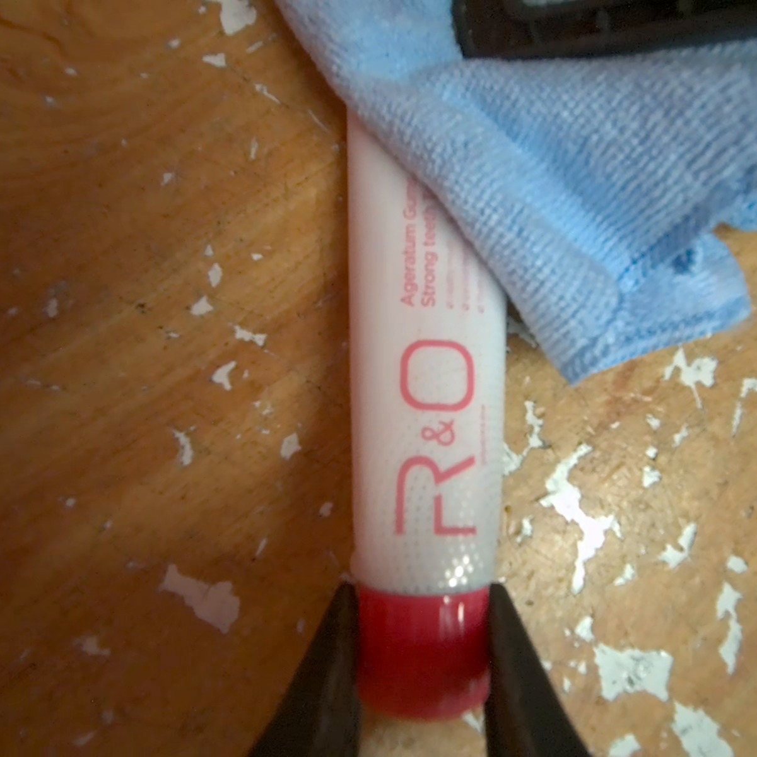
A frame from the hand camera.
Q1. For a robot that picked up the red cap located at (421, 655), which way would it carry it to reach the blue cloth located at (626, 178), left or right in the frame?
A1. Right.

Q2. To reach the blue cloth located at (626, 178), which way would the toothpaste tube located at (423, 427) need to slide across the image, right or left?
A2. Right.

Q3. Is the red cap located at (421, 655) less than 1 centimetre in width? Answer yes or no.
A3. No.

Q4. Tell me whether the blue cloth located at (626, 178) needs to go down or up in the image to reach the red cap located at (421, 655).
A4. Down.

